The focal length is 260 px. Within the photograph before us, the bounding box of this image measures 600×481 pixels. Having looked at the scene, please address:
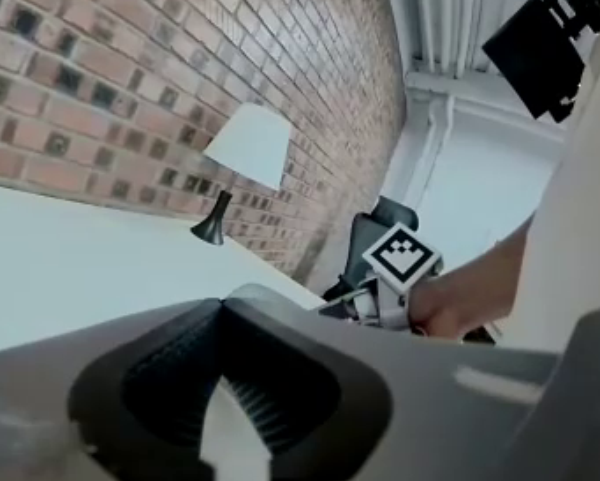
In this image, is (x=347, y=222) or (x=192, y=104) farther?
(x=347, y=222)

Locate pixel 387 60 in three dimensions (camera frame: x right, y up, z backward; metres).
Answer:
(0.692, 1.171, -1.622)

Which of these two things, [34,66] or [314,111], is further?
[314,111]

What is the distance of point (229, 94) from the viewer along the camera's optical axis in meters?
0.615

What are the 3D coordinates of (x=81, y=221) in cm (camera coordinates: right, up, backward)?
(-38.1, 1.2, -37.3)

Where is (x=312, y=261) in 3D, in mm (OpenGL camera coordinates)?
(85, -146, -1953)

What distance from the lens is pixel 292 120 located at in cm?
93.9

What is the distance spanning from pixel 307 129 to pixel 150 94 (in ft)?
2.406

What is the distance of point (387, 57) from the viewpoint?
1591mm

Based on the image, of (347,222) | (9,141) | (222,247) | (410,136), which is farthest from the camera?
(410,136)

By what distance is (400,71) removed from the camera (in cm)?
199.1

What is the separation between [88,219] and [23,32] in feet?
1.173

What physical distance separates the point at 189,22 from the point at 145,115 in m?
0.238

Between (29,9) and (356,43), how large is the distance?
1347mm

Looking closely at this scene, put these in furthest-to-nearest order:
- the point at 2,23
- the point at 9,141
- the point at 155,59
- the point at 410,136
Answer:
the point at 410,136 → the point at 155,59 → the point at 9,141 → the point at 2,23

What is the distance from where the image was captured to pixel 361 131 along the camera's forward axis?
1654mm

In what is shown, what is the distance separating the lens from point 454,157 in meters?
2.652

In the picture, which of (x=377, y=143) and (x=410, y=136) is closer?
(x=377, y=143)

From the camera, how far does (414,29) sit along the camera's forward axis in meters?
2.036

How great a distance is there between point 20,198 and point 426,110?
3341 millimetres

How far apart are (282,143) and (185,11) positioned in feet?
1.271

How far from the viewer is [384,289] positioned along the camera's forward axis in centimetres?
30.8

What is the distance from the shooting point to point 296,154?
3.525 ft
